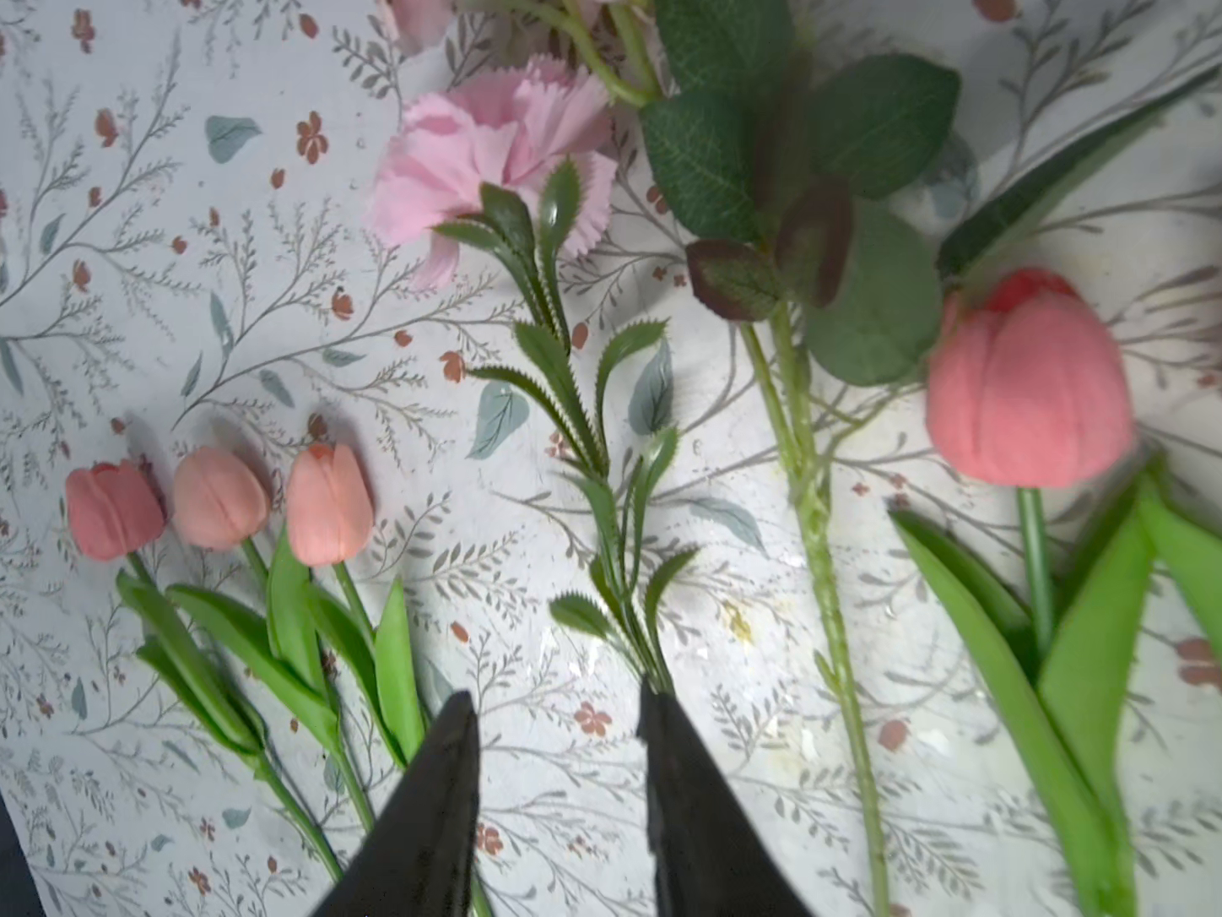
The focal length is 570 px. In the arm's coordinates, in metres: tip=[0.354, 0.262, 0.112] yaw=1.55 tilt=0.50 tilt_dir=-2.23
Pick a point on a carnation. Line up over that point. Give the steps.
Carnation: at (493, 150)
Spot straight below the gripper: (697, 513)
Gap right in the image: about -0.042 m
Gap up in the image: about 0.098 m
Image right, in the arm's axes = (cos(yaw), sin(yaw)) = (cos(1.55), sin(1.55)) = (0.021, 1.000)
Image up, in the arm's axes = (-sin(yaw), cos(yaw)) = (-1.000, 0.021)
Move = gap right * image right + gap up * image up = -0.042 * (0.021, 1.000) + 0.098 * (-1.000, 0.021) = (-0.099, -0.040) m
New position = tip + move = (0.354, 0.262) + (-0.099, -0.040) = (0.255, 0.222) m
Distance to move = sqrt((-0.099)^2 + (-0.040)^2) = 0.107 m
Lined up before moving (within 0.02 m)? 0.107 >= 0.02, so no
